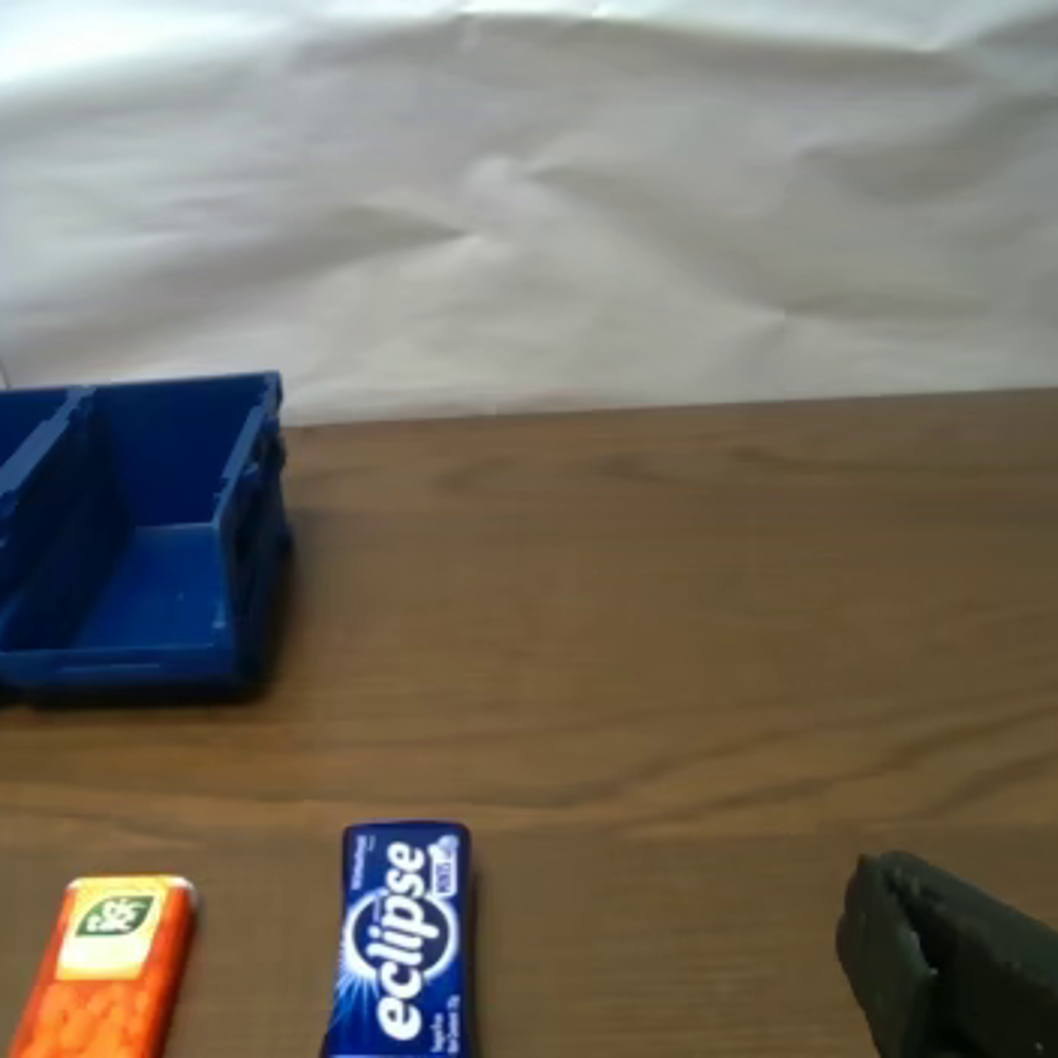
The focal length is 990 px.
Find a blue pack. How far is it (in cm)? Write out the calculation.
Position in the image: (401, 948)
Opposite edges: (341, 951), (470, 951)
Size in the image = 470 − 341 = 129 px
Real size ≈ 3.3 cm
Distance from the camera = focal length × real size / size in the image = 990 × 3.3 / 129 = 25.3 cm
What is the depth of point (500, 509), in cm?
51.5
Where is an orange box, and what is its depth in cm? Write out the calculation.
Position in the image: (115, 978)
Opposite edges: (42, 966), (176, 1000)
Size in the image = √((176 − 42)² + (1000 − 966)²) = 138 px
Real size ≈ 3.9 cm
Distance from the camera = focal length × real size / size in the image = 990 × 3.9 / 138 = 28.0 cm
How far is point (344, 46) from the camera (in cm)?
50.2
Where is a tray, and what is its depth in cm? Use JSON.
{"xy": [133, 614], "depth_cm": 44.6}
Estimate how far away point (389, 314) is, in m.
0.58
